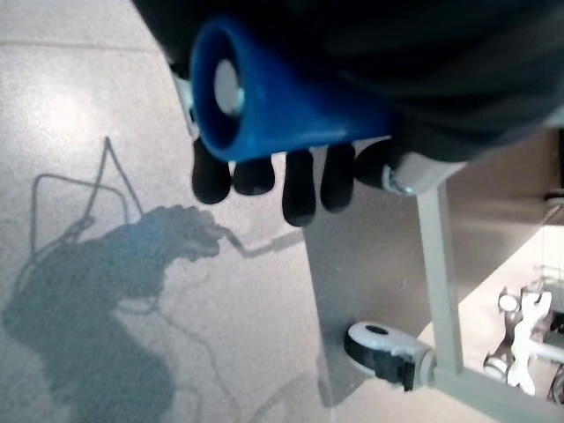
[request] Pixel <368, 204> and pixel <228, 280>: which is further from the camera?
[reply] pixel <368, 204>
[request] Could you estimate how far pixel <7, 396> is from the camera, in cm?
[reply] 28.1 centimeters
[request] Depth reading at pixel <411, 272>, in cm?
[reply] 69.1 centimeters
